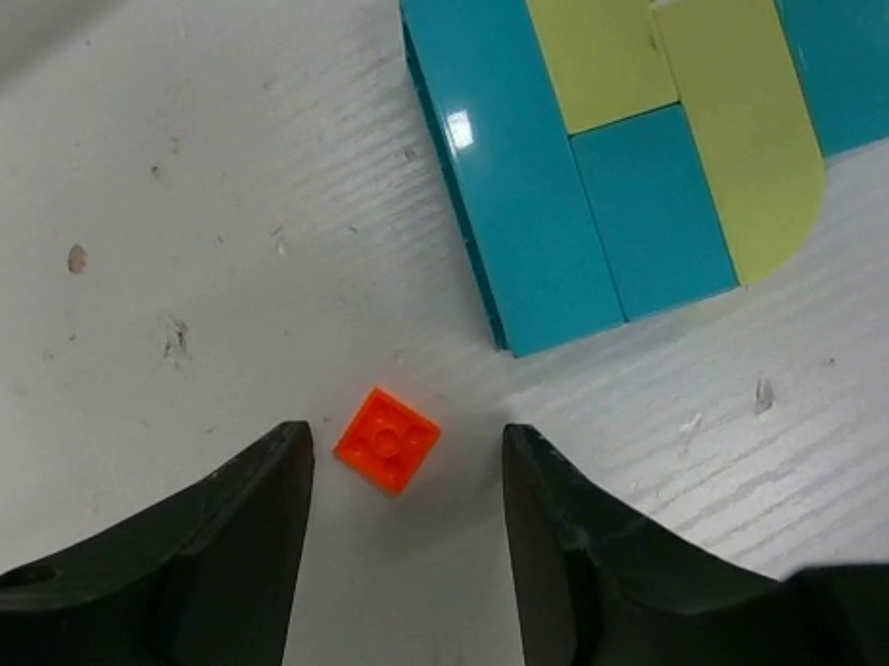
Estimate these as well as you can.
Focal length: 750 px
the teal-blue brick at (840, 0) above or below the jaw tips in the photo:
above
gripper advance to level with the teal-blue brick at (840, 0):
3.9 cm
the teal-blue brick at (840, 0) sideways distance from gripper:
right: 7.0 cm
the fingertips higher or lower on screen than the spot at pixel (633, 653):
higher
